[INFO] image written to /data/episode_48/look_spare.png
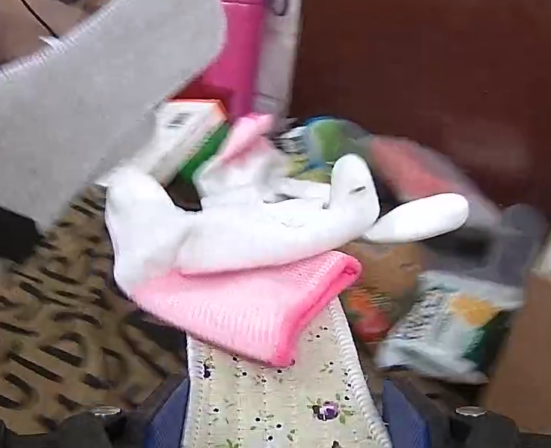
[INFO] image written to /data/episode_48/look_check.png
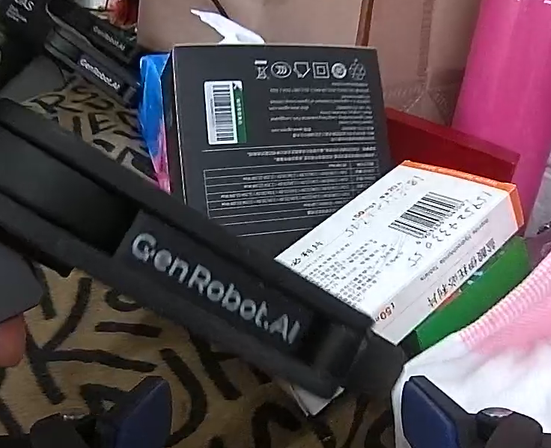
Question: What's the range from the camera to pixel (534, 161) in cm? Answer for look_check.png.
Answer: 29.5

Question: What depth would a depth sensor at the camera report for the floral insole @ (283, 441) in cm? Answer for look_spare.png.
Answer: 11.9

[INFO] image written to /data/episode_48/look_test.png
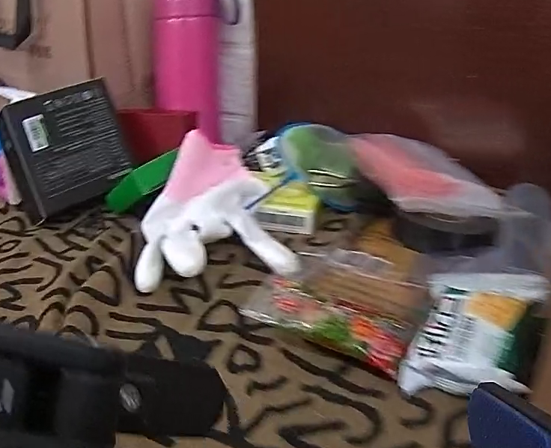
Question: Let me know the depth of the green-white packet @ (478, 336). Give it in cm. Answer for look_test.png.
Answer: 26.1

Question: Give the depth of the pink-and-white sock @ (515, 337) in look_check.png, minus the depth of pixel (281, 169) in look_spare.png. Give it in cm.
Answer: -26.9

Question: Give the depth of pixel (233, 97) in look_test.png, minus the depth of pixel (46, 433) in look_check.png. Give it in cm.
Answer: 47.9

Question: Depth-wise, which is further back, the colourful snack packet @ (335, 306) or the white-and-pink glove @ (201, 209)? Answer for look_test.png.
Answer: white-and-pink glove

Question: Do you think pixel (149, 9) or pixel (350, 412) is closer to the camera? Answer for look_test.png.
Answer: pixel (350, 412)

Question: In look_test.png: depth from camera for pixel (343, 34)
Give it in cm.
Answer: 47.3

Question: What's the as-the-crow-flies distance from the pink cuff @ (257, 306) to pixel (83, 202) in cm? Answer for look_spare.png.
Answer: 30.2

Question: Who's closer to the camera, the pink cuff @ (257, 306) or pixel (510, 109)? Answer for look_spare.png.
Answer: pink cuff @ (257, 306)

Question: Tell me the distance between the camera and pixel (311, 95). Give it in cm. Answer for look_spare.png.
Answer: 54.2

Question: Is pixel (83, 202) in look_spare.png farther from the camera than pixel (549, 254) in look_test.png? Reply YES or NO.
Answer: YES.

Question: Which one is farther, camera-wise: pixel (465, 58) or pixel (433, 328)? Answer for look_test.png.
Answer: pixel (465, 58)

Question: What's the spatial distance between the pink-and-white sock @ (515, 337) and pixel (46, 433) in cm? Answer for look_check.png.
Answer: 15.4

